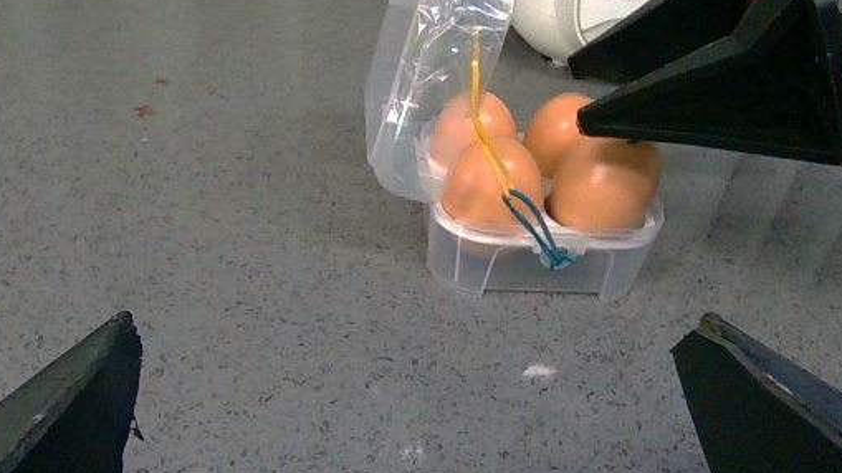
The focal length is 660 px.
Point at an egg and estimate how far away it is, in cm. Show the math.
Position in the image: (606, 179)
Edges: (552, 179), (656, 189)
Span in pixels = √((656 - 552)² + (189 - 179)²) = 104 px
Physical span ≈ 4.1 cm
Depth = focal length · physical span / span in pixels = 660 · 4.1 / 104 = 26.0 cm
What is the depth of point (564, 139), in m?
0.300
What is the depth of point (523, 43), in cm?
58.6
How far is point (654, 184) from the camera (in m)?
0.271
